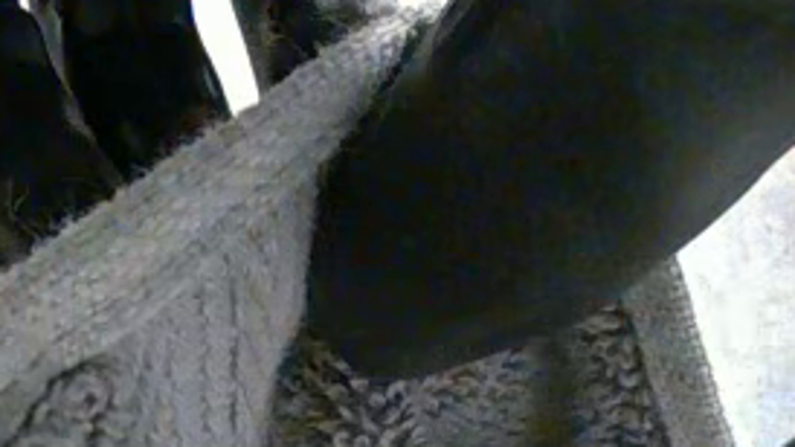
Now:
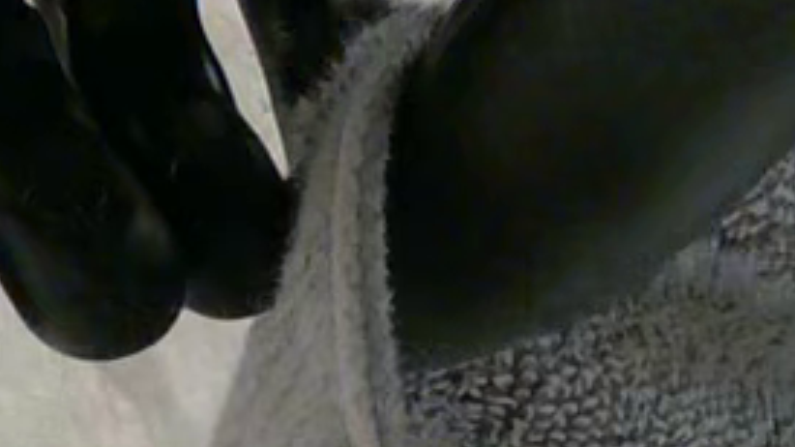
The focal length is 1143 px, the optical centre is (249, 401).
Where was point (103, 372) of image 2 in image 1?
out of view
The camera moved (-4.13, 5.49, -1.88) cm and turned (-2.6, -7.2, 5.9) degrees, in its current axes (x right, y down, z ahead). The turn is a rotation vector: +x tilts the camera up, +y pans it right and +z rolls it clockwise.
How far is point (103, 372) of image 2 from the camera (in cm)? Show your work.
Match in image 1: out of view, so can't triangulate
Depth ≈ 66.7 cm
